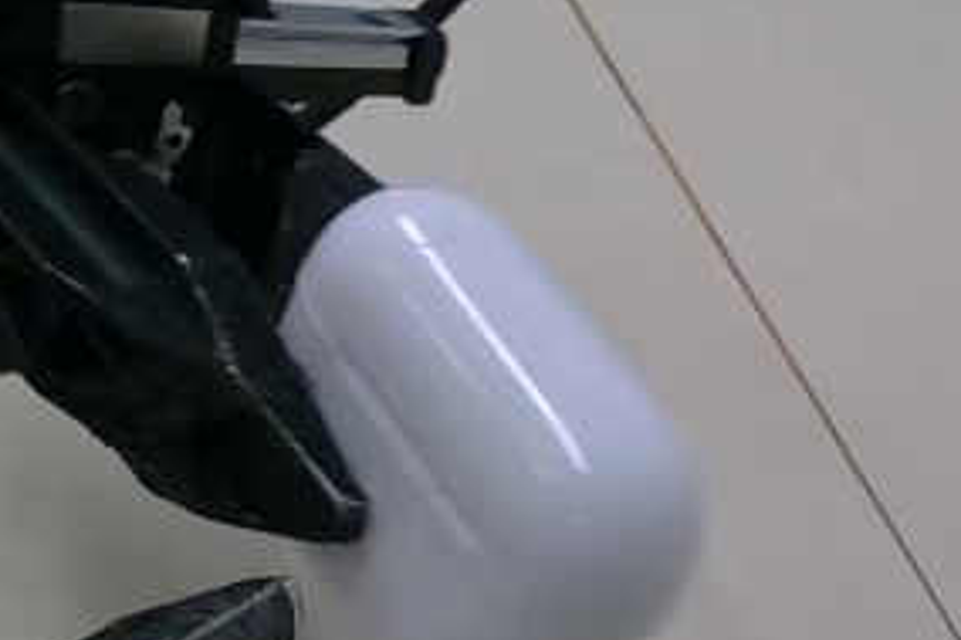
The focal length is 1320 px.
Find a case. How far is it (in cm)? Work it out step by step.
Pixel: (485, 462)
Endpoints: (362, 542), (614, 353)
Size in the image = √((614 - 362)² + (542 - 353)²) = 315 px
Actual size ≈ 2.9 cm
Distance from the camera = focal length × actual size / size in the image = 1320 × 2.9 / 315 = 12.2 cm
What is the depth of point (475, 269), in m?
0.123
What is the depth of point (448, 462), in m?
0.113
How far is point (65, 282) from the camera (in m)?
0.134
